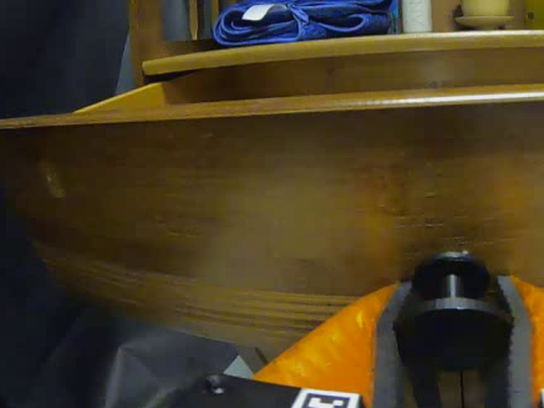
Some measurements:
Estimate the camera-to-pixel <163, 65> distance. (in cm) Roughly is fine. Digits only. 36
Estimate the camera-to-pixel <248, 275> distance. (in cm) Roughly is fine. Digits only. 18
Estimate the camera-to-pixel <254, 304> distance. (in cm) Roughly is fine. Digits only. 19
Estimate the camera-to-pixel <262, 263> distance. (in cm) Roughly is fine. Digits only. 17
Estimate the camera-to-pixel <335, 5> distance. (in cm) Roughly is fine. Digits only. 36
